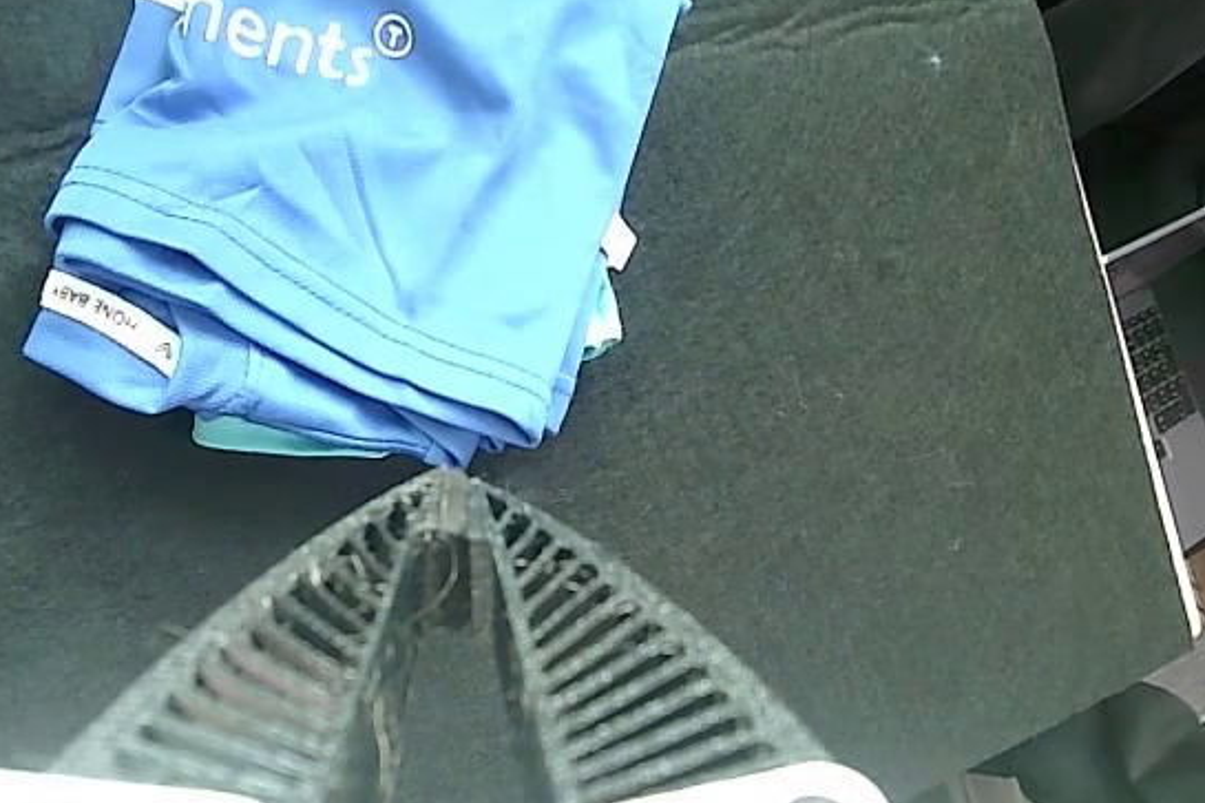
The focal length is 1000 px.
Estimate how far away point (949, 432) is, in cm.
42.2
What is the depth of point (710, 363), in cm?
38.7
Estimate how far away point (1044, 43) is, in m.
0.467
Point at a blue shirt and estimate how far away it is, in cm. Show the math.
Position in the image: (374, 164)
Endpoints: (113, 70), (604, 245)
Size in pixels = sqrt((604 - 113)^2 + (245 - 70)^2) = 521 px
Actual size: about 16.0 cm
Distance = focal length * actual size / size in pixels = 1000 * 16.0 / 521 = 30.7 cm
